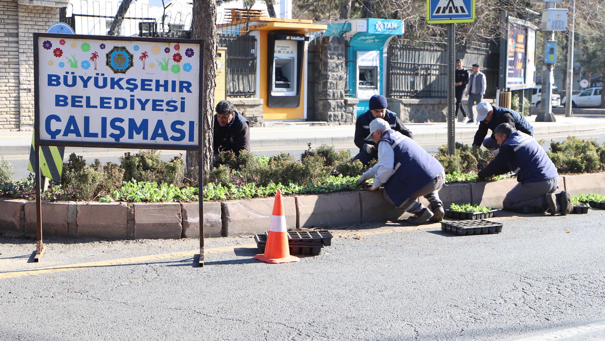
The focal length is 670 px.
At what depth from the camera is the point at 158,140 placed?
18.9 ft

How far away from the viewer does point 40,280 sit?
4.98 metres

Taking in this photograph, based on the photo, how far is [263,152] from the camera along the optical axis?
46.3 feet

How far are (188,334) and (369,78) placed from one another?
1925 centimetres

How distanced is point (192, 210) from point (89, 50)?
5.59ft

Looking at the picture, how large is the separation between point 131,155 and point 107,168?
0.61 m

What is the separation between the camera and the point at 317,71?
2102cm

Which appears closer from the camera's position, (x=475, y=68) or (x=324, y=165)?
(x=324, y=165)

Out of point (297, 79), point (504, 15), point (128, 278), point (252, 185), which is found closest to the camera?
point (128, 278)

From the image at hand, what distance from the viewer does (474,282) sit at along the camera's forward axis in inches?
201

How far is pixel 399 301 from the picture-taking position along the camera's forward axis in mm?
4641

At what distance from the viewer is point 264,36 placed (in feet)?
64.6

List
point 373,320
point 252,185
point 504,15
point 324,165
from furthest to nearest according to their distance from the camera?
1. point 504,15
2. point 324,165
3. point 252,185
4. point 373,320

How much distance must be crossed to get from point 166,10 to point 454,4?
2098cm

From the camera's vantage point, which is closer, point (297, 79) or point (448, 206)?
point (448, 206)

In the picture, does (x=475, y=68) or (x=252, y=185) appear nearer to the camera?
(x=252, y=185)

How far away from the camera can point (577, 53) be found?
165ft

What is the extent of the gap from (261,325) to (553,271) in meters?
2.63

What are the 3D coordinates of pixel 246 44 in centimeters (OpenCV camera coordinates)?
(-161, -360, 1931)

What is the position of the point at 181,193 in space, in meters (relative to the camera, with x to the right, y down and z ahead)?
(-1.18, 0.23, 6.55)

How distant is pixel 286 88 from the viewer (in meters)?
20.6

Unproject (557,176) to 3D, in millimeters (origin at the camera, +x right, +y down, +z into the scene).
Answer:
(3022, 77, 7957)

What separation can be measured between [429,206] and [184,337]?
4.15 m
